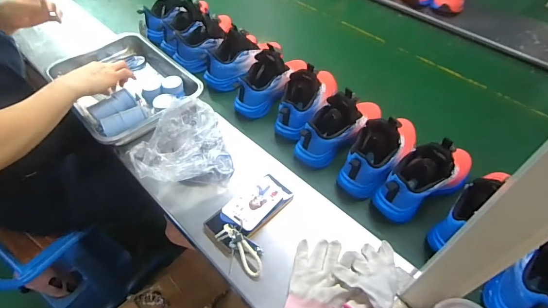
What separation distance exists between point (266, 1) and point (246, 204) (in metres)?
0.961

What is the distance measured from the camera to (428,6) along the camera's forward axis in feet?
3.865

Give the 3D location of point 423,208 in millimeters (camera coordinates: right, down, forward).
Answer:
(304, 110, 668)

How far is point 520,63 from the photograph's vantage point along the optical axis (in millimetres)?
1025

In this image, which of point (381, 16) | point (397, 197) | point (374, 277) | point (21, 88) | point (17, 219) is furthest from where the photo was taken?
point (381, 16)

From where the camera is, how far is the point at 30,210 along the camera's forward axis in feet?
2.672

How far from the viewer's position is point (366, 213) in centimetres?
66.3

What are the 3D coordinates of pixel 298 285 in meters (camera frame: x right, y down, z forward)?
(0.038, 0.210, 0.524)

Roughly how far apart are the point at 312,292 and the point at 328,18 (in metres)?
0.971

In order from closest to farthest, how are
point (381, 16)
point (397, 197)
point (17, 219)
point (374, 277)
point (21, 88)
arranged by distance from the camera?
point (374, 277)
point (397, 197)
point (21, 88)
point (17, 219)
point (381, 16)

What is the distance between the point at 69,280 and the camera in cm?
96.1

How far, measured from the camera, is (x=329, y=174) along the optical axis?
723 millimetres

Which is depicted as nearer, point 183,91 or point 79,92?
point 79,92

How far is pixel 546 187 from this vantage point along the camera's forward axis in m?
0.269

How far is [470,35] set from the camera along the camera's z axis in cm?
109.5

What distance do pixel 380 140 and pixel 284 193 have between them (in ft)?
0.726

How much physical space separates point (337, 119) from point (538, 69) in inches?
29.96

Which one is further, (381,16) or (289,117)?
(381,16)

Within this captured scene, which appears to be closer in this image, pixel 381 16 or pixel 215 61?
pixel 215 61

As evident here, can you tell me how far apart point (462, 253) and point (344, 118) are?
1.163ft

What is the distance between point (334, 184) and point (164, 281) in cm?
64.6

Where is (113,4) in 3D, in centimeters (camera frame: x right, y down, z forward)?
(-58.7, -55.0, 120.4)

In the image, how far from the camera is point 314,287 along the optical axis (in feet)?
1.708
